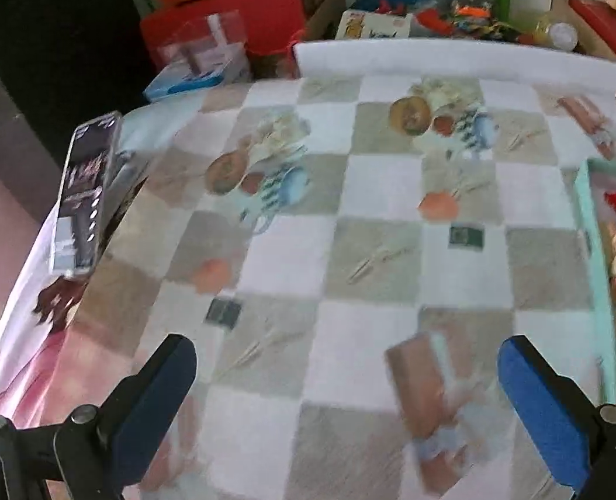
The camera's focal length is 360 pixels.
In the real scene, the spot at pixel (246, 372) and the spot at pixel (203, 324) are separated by 48mm, point to point.
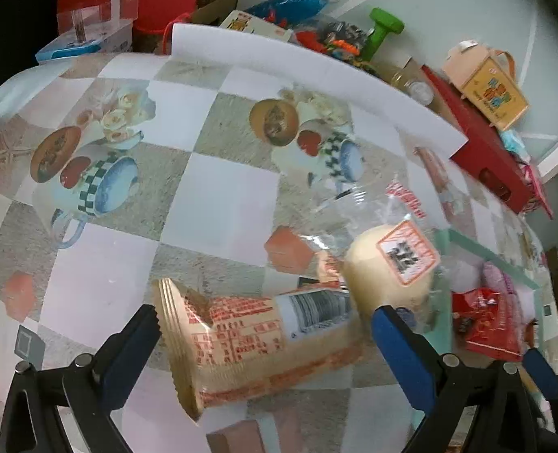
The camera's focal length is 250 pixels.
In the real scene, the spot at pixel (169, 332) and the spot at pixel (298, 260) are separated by 85mm, point to point.
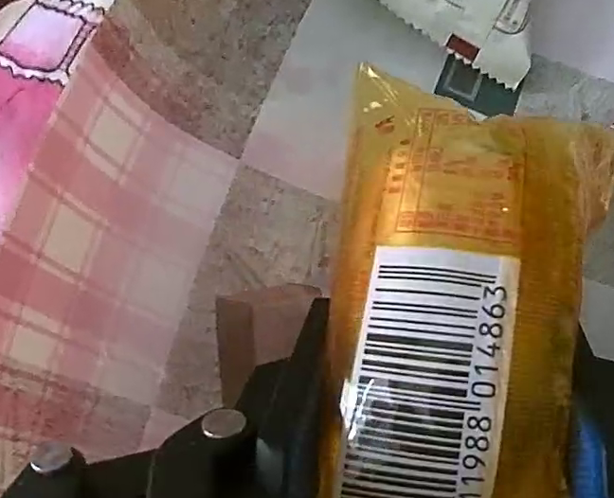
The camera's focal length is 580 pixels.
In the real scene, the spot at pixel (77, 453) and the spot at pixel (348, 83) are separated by 122mm, point to point.
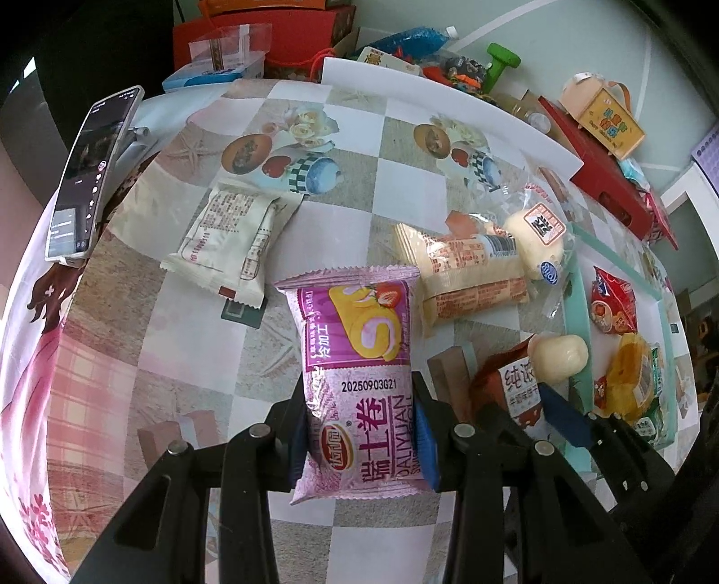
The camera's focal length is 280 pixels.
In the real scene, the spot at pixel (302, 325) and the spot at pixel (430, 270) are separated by 77mm, point to point.
